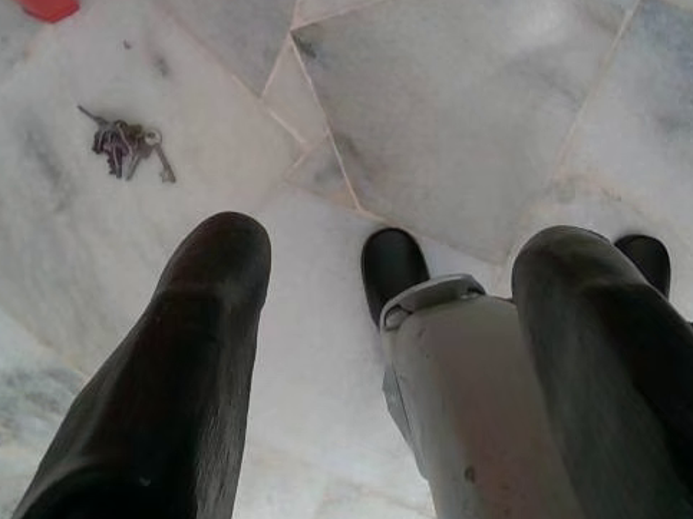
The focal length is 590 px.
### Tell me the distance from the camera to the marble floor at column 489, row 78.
62.6 cm

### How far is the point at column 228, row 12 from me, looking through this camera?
62.6 cm

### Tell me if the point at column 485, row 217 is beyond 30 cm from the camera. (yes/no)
yes

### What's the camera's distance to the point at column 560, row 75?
62.4 cm

